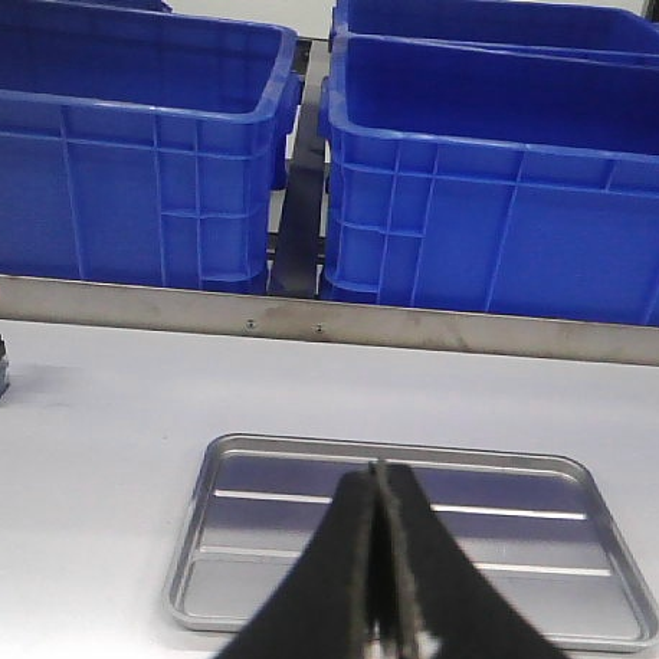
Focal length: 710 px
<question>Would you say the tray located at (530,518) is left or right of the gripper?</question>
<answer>I'd say right.</answer>
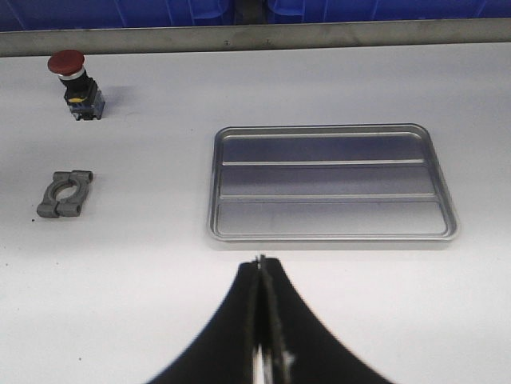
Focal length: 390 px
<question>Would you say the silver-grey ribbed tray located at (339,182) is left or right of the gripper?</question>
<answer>I'd say right.</answer>
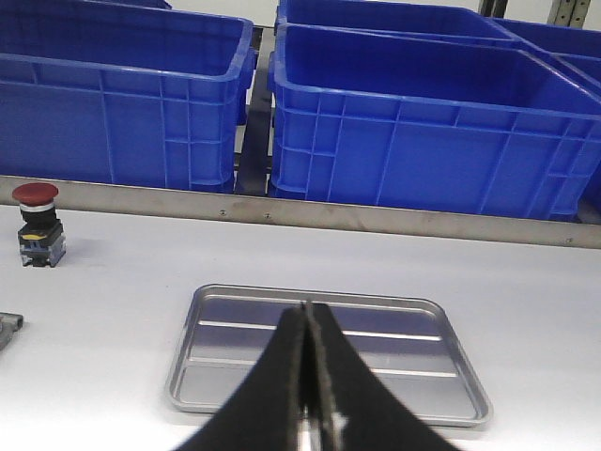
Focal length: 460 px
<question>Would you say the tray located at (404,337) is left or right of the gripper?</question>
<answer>I'd say right.</answer>
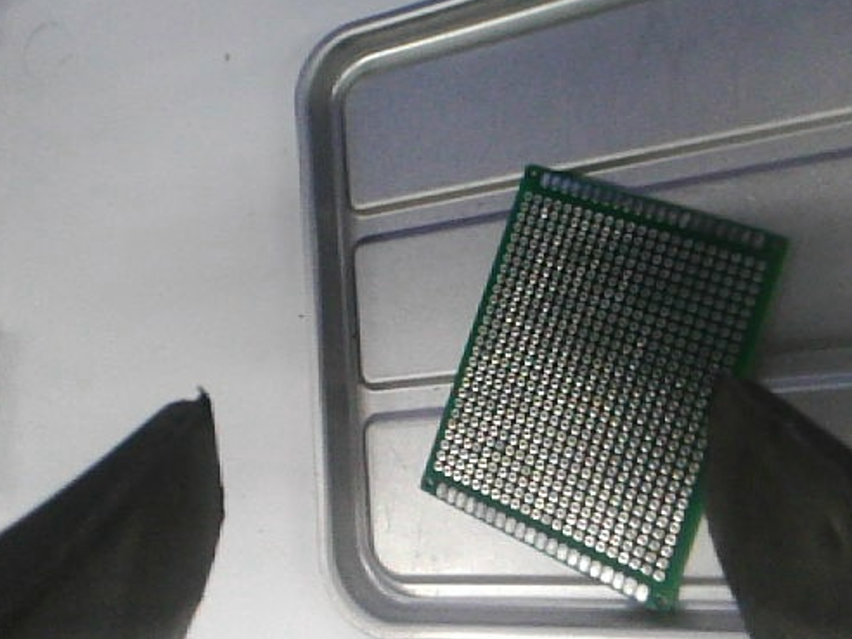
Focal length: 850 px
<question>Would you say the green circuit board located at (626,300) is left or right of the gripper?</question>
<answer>I'd say right.</answer>
